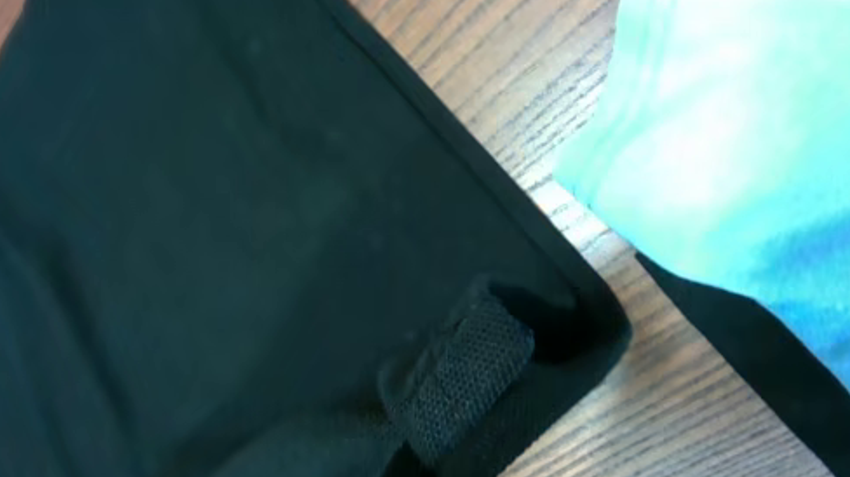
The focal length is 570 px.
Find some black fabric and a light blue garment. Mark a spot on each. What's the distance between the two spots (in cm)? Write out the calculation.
Black fabric: pixel (760, 347), depth ≈ 17.8 cm
Light blue garment: pixel (782, 154), depth ≈ 16.5 cm
Offset in the image plane ≈ 5.9 cm
Depth offset = 17.8 − 16.5 = 1.3 cm
Straight-line distance = √(offset in the image plane² + depth offset²) = √(5.9² + 1.3²) = 6.0 cm
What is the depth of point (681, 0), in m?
0.17
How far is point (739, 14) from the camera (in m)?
0.17
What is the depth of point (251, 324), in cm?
26.2
